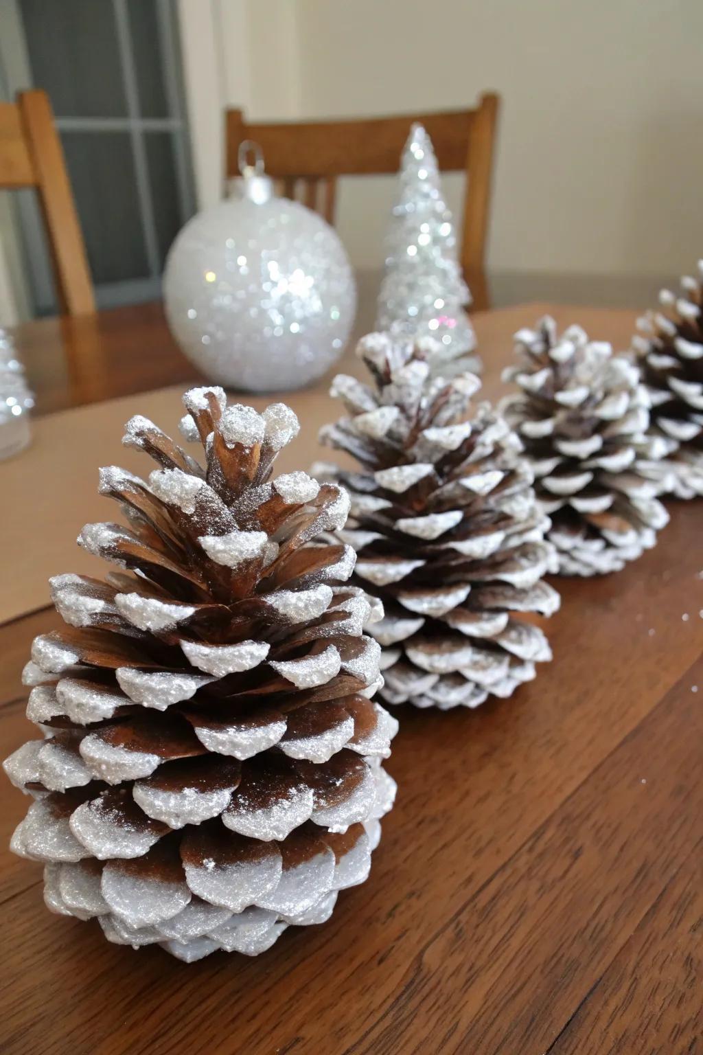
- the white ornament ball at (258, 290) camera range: 0.429 m.
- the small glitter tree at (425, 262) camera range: 0.511 m.
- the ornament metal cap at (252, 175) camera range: 0.453 m.
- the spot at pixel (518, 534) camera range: 0.293 m.
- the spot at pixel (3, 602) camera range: 0.329 m.
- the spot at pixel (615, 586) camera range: 0.335 m.
